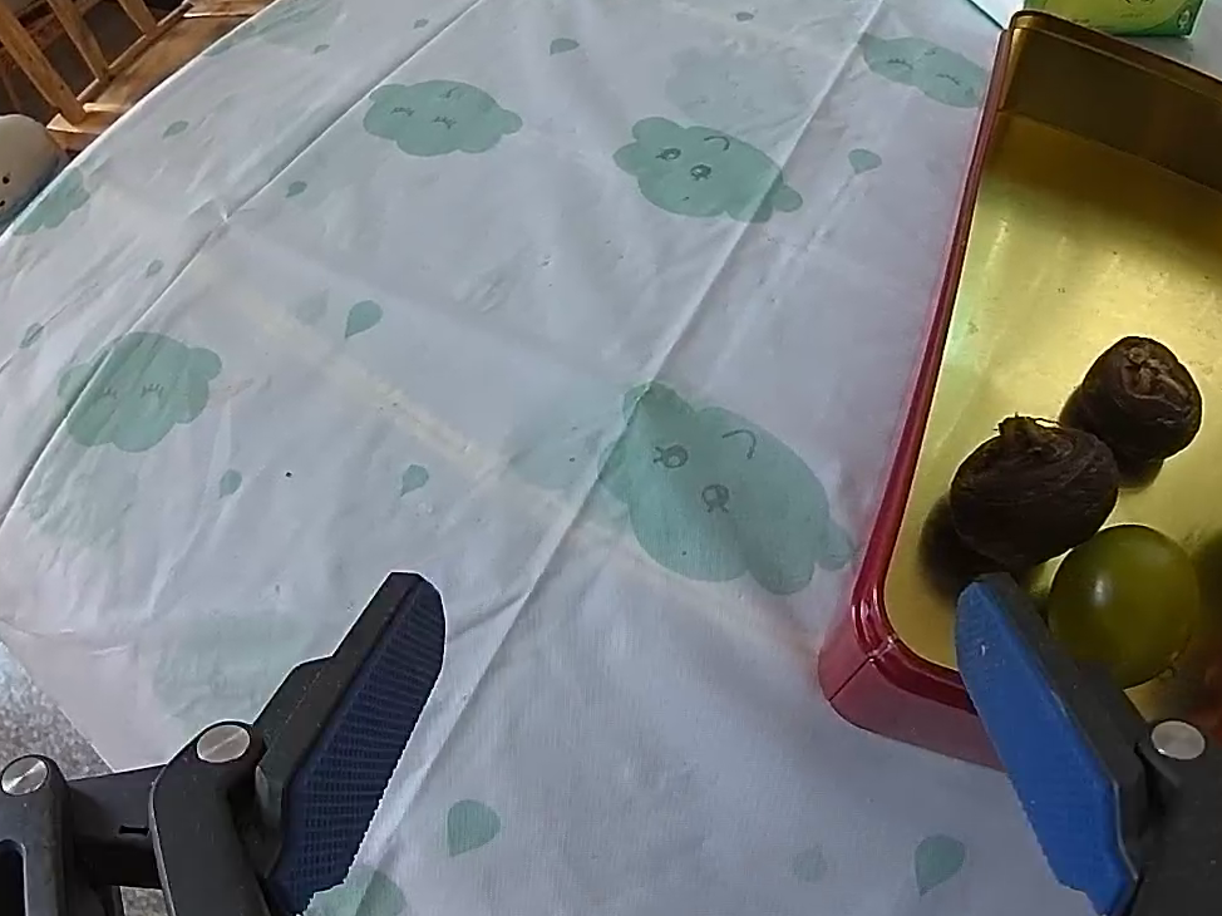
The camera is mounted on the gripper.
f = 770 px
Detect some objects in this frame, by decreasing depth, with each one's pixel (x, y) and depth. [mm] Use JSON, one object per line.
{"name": "dried brown mushroom", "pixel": [1137, 395], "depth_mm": 180}
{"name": "dried brown mushroom", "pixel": [1036, 489], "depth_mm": 152}
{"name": "green tomato", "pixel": [1126, 601], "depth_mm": 138}

